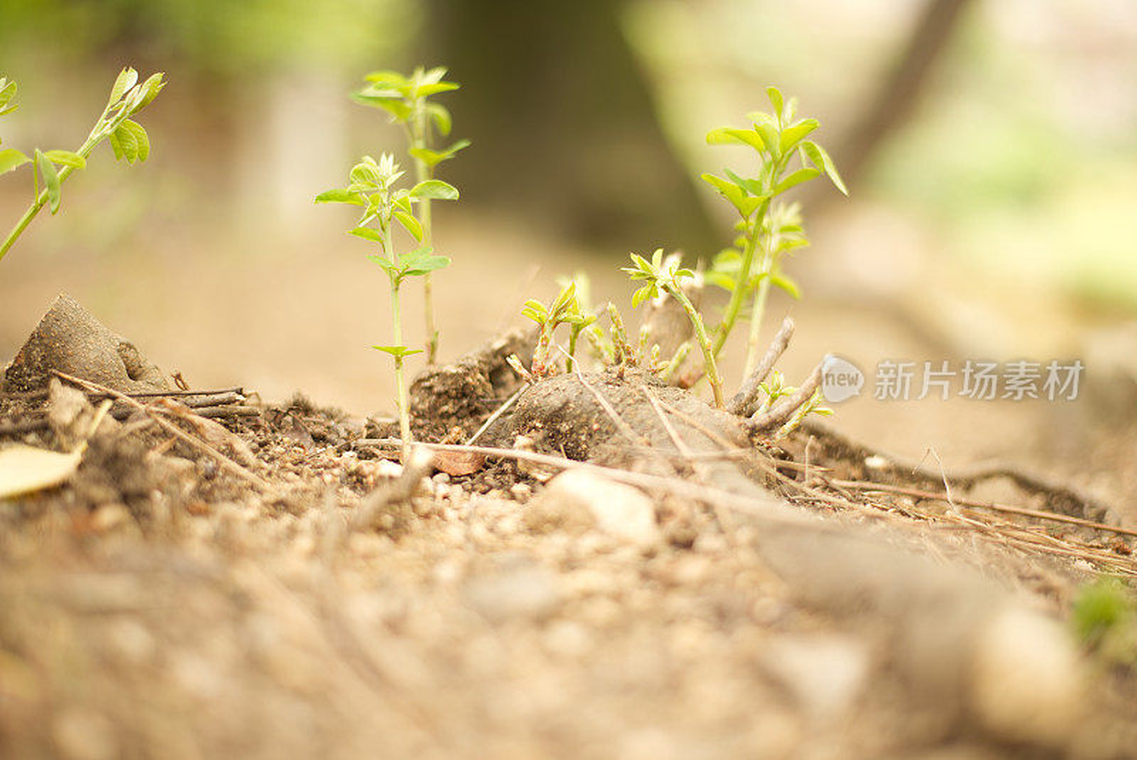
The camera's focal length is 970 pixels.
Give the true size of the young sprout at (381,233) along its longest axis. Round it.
Approx. 10 centimeters.

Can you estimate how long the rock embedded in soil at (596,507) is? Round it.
Approx. 3 centimeters.

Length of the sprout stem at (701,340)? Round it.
Approx. 5 centimeters.

